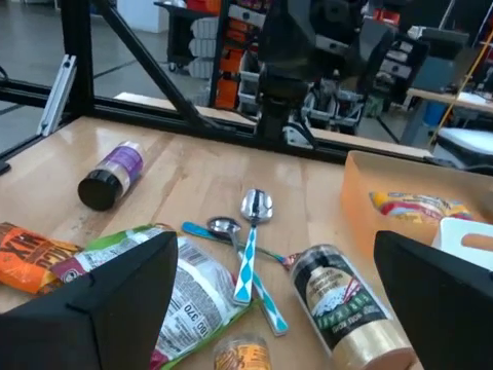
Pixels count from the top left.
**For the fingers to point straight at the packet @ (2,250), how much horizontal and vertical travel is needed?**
left 21.6 centimetres / down 9.4 centimetres

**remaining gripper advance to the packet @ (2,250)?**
~14.8 centimetres

